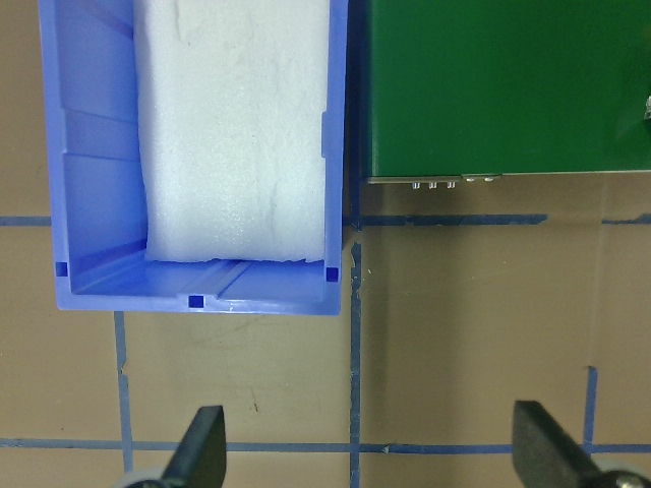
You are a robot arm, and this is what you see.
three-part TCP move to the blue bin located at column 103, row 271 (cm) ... left 19.2, up 1.2, forward 21.4
